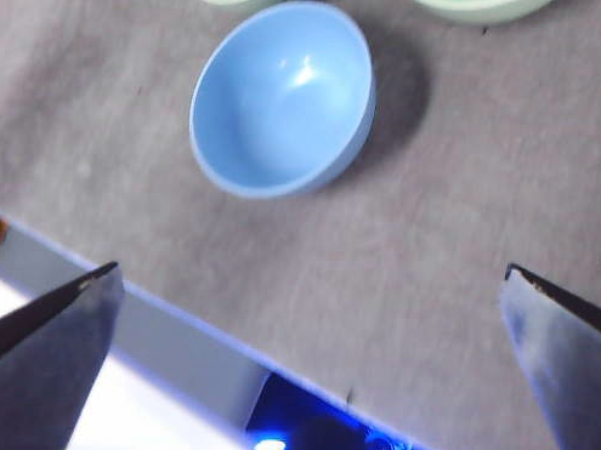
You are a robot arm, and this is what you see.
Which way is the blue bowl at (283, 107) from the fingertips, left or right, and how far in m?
About 0.024 m left, I think.
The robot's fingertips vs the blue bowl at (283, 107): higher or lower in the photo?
The robot's fingertips are lower in the photo.
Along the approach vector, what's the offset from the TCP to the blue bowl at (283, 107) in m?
That'd be 0.292 m.
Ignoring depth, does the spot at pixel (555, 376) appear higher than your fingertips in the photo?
No.
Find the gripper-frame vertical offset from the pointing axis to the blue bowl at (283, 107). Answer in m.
It's 0.033 m down.
